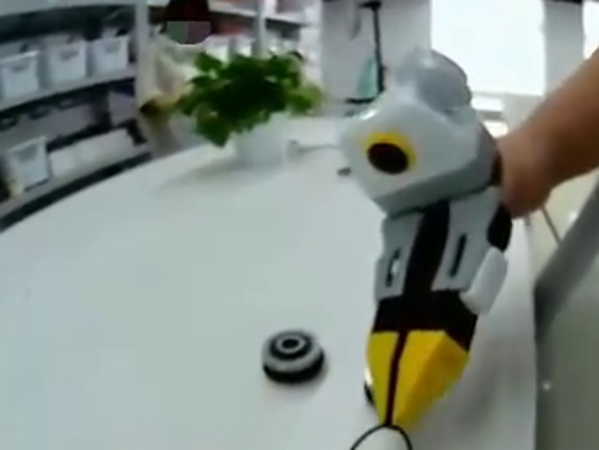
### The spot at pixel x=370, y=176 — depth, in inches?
Roughly 8.3 in from the viewpoint.

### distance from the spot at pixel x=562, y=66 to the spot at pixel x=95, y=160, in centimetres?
Close to 524.4 cm.

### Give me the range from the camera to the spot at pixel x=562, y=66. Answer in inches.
148.9 in, roughly.

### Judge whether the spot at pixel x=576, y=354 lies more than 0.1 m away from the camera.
Yes.

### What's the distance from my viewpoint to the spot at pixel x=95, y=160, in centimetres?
Looks like 232.4 cm.

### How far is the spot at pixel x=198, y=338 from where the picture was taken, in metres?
0.301 m.

